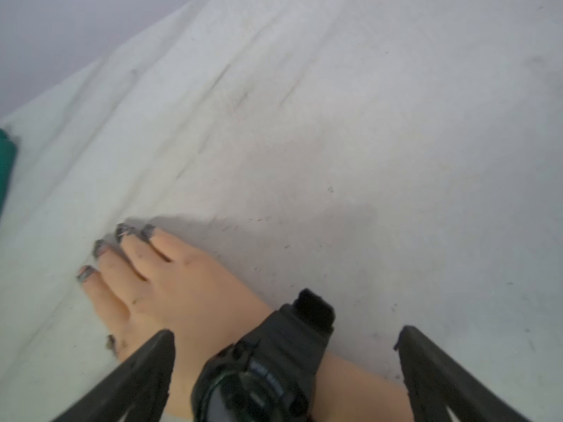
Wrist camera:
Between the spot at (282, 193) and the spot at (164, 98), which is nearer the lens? the spot at (282, 193)
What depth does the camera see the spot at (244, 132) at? 19.8 cm
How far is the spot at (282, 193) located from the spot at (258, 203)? 2.0 cm
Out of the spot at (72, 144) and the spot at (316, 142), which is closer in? the spot at (316, 142)
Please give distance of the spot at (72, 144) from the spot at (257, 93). 20.4 cm
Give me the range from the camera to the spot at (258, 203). 17.9 cm
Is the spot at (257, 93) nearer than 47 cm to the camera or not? yes
